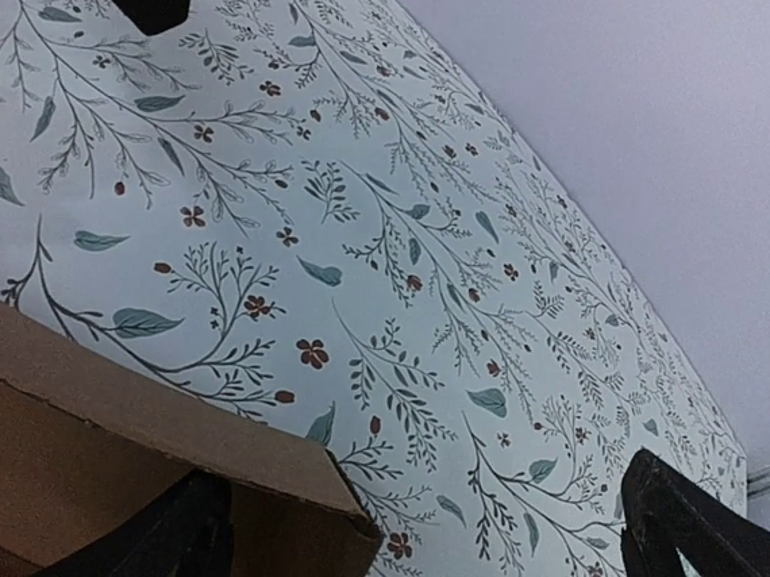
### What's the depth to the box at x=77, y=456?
0.107 m

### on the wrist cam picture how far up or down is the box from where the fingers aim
Down 0.017 m

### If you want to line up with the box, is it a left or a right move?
Left

